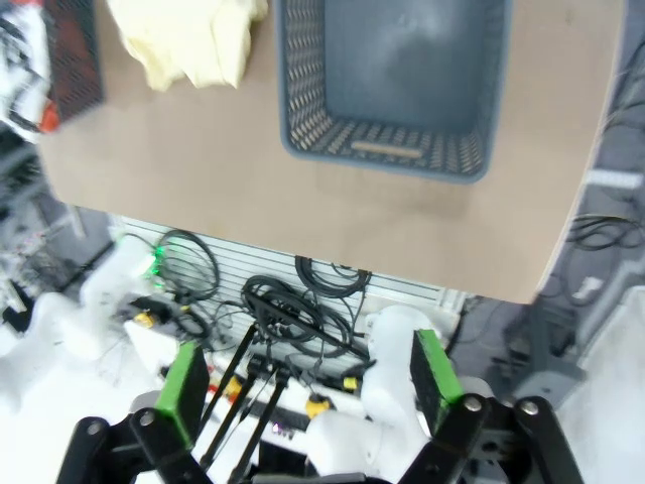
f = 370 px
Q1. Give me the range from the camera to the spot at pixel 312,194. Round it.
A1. Roughly 58 cm

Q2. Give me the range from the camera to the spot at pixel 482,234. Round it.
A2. Roughly 52 cm

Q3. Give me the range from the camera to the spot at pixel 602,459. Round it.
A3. Roughly 101 cm

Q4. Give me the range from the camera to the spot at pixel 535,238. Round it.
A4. Roughly 49 cm

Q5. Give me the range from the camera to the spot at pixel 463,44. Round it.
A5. Roughly 37 cm

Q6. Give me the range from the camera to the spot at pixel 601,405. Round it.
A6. Roughly 119 cm

